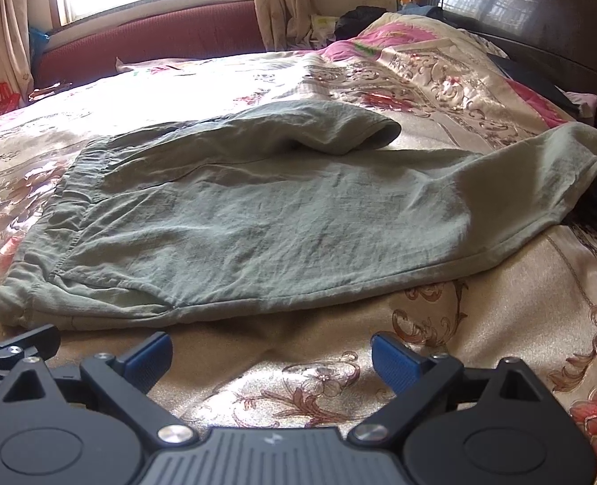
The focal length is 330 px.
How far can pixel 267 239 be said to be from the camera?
0.239 metres

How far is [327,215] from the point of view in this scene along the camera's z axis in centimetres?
25.3

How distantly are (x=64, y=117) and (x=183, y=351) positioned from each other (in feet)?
2.547

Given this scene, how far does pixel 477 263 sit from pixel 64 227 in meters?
0.348

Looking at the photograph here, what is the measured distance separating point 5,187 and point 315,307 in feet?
1.658

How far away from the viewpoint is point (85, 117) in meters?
0.590

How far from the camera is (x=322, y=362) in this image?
16.5 centimetres

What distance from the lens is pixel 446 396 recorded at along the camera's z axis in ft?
0.232

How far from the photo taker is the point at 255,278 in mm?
200

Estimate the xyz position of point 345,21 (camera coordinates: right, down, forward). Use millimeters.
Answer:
(236, -1016, 1280)

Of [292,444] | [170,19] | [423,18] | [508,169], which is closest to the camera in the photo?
[292,444]

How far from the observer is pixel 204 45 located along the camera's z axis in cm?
178.5

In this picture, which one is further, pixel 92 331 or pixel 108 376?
pixel 92 331

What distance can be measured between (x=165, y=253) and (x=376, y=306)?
0.146 meters

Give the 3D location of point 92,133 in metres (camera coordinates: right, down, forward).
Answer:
(-0.362, -0.201, 0.490)

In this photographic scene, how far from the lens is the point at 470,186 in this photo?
257 millimetres

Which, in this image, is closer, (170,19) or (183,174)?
(183,174)

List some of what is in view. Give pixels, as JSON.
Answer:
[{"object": "dark wooden headboard", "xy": [545, 25]}]
